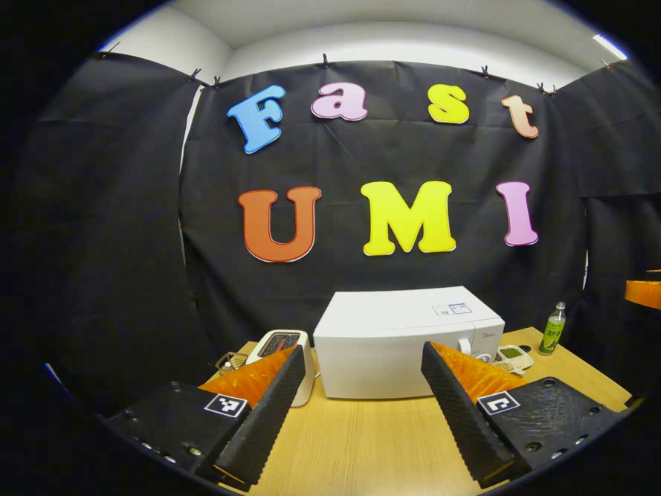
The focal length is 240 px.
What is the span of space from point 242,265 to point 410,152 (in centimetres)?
78.3

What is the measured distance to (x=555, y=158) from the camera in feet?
2.026

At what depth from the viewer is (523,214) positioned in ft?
2.278

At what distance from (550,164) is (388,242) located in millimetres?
857

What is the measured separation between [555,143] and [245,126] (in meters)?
1.364

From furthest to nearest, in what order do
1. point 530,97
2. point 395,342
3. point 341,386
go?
point 530,97
point 341,386
point 395,342

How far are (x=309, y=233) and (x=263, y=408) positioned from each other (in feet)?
2.506

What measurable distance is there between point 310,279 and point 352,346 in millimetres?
438

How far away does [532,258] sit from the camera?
701 millimetres

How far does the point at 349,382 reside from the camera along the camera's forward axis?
0.450 metres

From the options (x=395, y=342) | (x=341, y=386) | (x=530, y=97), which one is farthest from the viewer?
(x=530, y=97)

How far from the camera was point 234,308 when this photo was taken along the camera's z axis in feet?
2.825

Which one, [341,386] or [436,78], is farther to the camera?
[436,78]

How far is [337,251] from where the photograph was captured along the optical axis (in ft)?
2.714

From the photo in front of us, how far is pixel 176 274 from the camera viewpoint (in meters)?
0.753

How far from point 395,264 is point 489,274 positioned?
373 mm

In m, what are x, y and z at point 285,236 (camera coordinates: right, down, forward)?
(-0.162, -0.047, 0.831)

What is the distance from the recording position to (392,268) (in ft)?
2.681

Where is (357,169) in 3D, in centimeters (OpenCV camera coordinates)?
(8.9, -31.8, 80.6)

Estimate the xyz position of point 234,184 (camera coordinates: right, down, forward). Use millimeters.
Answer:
(-369, -265, 820)

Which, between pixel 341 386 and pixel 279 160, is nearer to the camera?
pixel 341 386

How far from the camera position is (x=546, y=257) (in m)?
0.673

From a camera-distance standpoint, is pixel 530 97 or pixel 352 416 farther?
pixel 530 97
